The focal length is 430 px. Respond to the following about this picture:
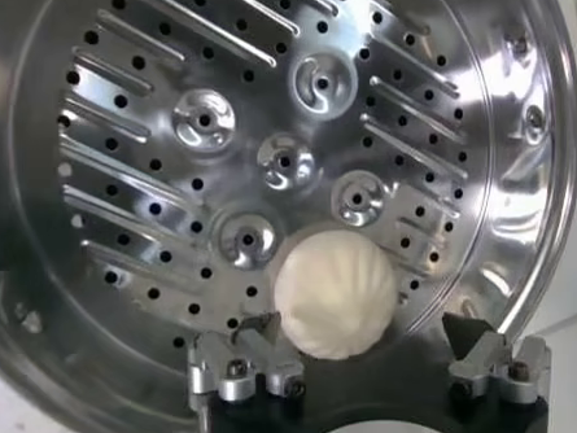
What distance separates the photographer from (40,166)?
0.24 metres

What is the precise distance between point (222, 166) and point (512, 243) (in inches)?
7.09

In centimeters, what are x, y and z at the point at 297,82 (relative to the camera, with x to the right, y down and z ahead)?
(0.6, -7.9, 25.5)

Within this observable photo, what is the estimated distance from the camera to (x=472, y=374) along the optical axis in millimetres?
144

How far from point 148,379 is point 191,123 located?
14.5 centimetres

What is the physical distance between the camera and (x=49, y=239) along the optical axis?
0.24 m

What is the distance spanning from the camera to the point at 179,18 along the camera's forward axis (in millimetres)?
240

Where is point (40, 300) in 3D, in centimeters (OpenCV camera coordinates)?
(-12.1, 4.1, 22.6)

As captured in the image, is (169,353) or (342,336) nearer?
(342,336)

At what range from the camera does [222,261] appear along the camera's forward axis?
0.26 m

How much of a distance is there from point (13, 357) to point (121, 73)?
0.476ft

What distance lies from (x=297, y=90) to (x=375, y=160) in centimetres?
6.4

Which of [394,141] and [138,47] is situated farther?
[394,141]

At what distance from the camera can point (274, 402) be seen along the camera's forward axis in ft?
0.47

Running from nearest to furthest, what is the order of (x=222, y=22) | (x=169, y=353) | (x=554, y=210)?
(x=554, y=210)
(x=222, y=22)
(x=169, y=353)

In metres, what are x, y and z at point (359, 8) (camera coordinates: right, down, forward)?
(0.043, -0.123, 0.253)

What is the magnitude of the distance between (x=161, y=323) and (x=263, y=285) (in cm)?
6.3

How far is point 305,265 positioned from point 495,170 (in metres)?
0.14

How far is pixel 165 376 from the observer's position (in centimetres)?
26.0

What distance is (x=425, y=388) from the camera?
5.69 inches

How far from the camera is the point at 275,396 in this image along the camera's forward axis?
0.15 metres

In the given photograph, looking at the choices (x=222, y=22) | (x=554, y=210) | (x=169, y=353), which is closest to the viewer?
(x=554, y=210)

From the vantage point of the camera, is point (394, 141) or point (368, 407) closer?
point (368, 407)
